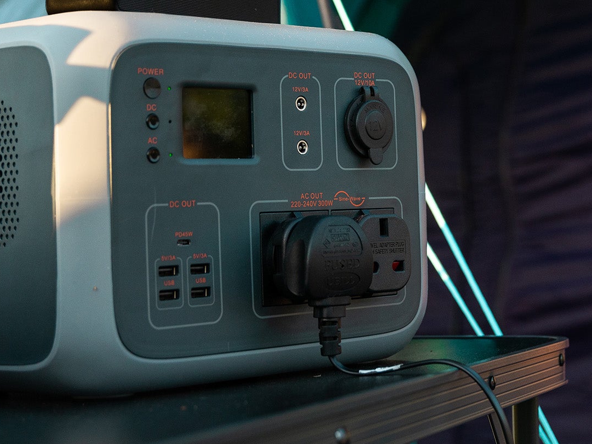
I'm curious how wide the round socket cover @ (x=368, y=125) is. Give it in meters. -> Approximately 0.030m
How long is the round socket cover @ (x=368, y=125) in actual size? Give it in meters. -> Approximately 0.047m
Grasp planning: width of the control panel @ (x=257, y=192)? Give it in meters. -> Approximately 0.190m
i need the depth for the portable power station @ (x=155, y=200)
Give it in meters. -> Approximately 0.809m
